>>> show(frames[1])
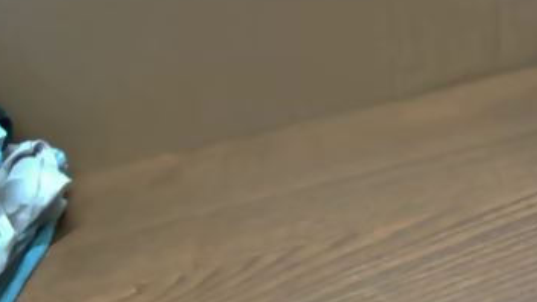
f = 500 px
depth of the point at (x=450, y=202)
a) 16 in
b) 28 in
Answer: a
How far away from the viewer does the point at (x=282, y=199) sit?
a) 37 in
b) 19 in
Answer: b
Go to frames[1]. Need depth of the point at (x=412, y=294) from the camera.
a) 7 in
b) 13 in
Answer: b
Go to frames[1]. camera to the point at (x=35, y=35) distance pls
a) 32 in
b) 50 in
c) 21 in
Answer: c
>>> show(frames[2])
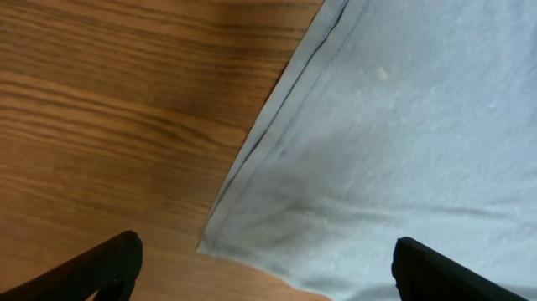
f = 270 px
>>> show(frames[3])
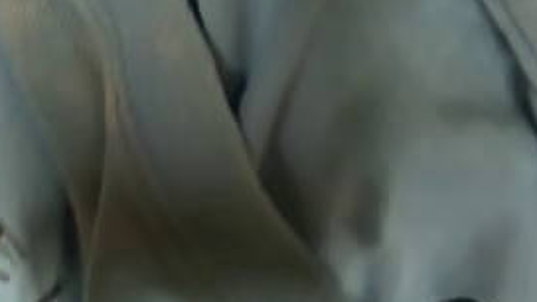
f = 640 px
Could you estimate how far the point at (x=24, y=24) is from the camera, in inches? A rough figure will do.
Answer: 4 in
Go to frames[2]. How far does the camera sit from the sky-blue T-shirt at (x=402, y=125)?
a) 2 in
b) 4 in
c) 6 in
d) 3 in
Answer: c
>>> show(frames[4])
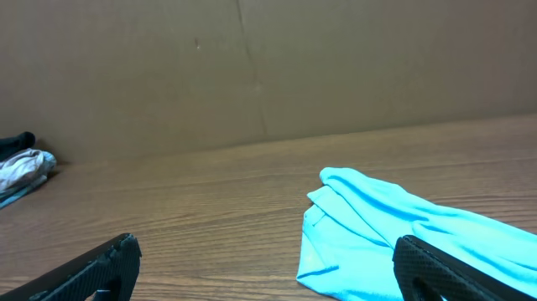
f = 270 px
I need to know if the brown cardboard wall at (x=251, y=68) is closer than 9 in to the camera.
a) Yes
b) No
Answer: b
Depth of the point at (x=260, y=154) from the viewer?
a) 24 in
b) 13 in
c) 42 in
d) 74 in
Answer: a
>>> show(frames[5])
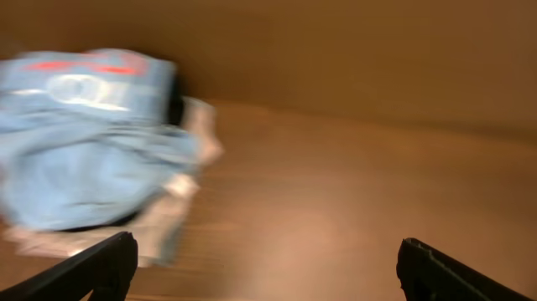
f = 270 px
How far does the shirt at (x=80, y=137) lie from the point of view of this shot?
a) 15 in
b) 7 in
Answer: a
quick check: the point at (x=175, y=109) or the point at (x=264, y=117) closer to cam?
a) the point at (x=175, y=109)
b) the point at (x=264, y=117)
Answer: a
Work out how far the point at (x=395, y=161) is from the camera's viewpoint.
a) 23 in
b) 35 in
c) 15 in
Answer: a
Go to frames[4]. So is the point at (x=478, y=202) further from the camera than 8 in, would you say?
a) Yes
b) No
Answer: a
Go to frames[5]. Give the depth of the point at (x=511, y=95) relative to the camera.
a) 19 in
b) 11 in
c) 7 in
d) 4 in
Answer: a
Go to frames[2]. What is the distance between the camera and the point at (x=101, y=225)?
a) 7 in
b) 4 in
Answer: a
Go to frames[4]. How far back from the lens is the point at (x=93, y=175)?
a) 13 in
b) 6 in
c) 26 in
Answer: c
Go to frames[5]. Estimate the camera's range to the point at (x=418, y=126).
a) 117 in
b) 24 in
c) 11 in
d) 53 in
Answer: b
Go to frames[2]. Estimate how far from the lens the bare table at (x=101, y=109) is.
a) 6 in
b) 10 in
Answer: a
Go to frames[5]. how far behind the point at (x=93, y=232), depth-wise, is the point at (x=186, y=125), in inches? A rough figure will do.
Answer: 3 in
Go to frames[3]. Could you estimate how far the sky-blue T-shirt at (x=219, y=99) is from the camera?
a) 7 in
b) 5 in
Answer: b
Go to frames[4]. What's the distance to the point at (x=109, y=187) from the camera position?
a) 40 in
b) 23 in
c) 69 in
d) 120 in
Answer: b
